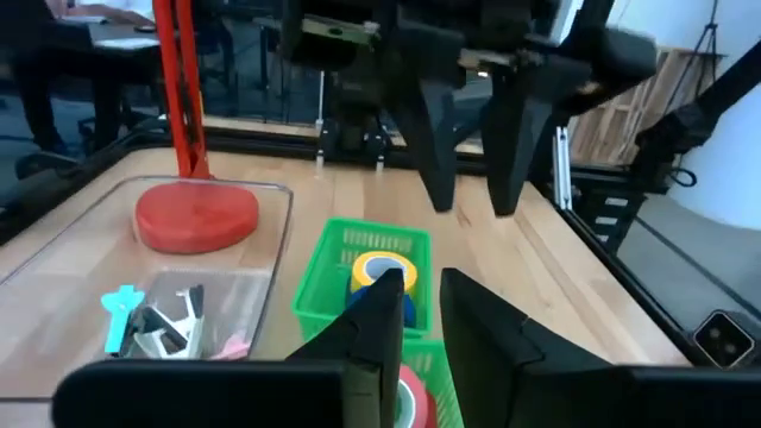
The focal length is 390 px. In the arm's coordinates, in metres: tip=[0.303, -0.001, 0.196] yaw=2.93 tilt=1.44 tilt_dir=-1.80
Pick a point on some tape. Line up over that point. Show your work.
Tape: pixel (373, 262)
Going straight down, the gripper lands: below the image
Error right in the image ≈ -0.001 m
Error up in the image ≈ 0.230 m
Image right, in the arm's axes = (cos(yaw), sin(yaw)) = (cos(2.93), sin(2.93)) = (-0.978, 0.210)
Image up, in the arm's axes = (-sin(yaw), cos(yaw)) = (-0.210, -0.978)
Move = error right * image right + error up * image up = -0.001 * (-0.978, 0.210) + 0.230 * (-0.210, -0.978) = (-0.047, -0.225) m
Target = tip + move = (0.303, -0.001) + (-0.047, -0.225) = (0.256, -0.226) m
Length of the move = sqrt((-0.047)^2 + (-0.225)^2) = 0.230 m
Lined up already (within 0.02 m)? 0.230 >= 0.02, so no
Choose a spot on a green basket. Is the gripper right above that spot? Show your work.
Green basket: pixel (352, 237)
Going straight down, the gripper lands: below the image
Error right in the image ≈ -0.026 m
Error up in the image ≈ 0.293 m
Image right, in the arm's axes = (cos(yaw), sin(yaw)) = (cos(2.93), sin(2.93)) = (-0.978, 0.210)
Image up, in the arm's axes = (-sin(yaw), cos(yaw)) = (-0.210, -0.978)
Move = error right * image right + error up * image up = -0.026 * (-0.978, 0.210) + 0.293 * (-0.210, -0.978) = (-0.036, -0.292) m
Target = tip + move = (0.303, -0.001) + (-0.036, -0.292) = (0.267, -0.293) m
Length of the move = sqrt((-0.036)^2 + (-0.292)^2) = 0.294 m
Lined up (within 0.02 m)? 0.294 >= 0.02, so no
